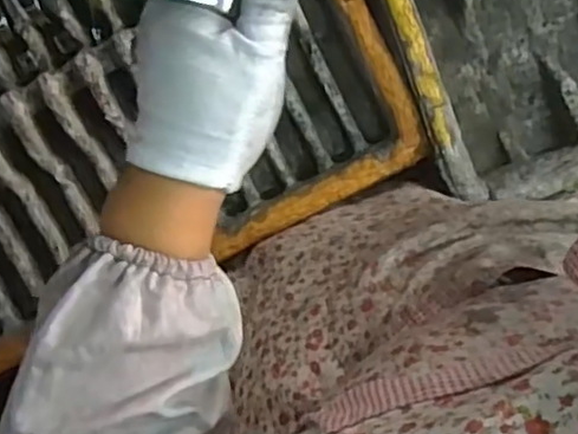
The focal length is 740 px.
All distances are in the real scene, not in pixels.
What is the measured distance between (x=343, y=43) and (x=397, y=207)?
0.548ft

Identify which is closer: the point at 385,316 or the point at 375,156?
the point at 385,316

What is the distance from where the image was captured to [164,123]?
0.310 m

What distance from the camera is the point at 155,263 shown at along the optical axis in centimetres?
31.7

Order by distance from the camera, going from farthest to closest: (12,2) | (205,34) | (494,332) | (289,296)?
(12,2), (289,296), (494,332), (205,34)

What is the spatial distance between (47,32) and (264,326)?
0.309 m

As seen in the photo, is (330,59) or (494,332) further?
(330,59)

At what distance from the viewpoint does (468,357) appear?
0.331 metres

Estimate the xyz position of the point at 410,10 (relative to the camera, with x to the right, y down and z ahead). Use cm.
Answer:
(9.3, -15.8, 55.6)

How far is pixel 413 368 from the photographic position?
339 mm

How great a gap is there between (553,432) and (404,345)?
0.149 metres

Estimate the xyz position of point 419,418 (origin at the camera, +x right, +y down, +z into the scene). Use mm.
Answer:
(42, 65, 243)

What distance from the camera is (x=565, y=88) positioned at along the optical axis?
61.5 cm

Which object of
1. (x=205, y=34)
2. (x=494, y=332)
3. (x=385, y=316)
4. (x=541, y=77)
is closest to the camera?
(x=205, y=34)

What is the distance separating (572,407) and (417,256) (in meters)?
0.236

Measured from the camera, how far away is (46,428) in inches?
12.19

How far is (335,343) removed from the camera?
0.441m

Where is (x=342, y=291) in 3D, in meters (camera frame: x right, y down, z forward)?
(0.033, 0.046, 0.466)

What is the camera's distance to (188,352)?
1.088ft

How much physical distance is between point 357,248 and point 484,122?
0.696 feet

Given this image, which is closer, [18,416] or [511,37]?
[18,416]

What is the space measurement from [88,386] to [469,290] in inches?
8.09

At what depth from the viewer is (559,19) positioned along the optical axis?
63.1cm
